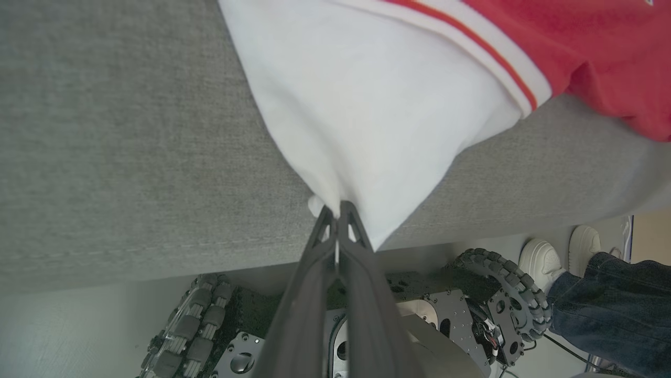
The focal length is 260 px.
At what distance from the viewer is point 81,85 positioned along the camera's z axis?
76 mm

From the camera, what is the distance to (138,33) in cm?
7.6

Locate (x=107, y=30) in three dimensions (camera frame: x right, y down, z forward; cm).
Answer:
(-6.7, -4.5, 7.3)

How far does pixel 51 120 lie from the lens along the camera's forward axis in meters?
0.07

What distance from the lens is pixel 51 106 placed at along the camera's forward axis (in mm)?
73

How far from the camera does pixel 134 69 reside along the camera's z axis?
0.08m

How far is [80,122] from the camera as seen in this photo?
7.9 centimetres

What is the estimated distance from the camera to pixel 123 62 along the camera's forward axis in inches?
3.02

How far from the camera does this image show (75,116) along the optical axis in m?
0.08

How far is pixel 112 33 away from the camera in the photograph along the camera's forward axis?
0.07 meters
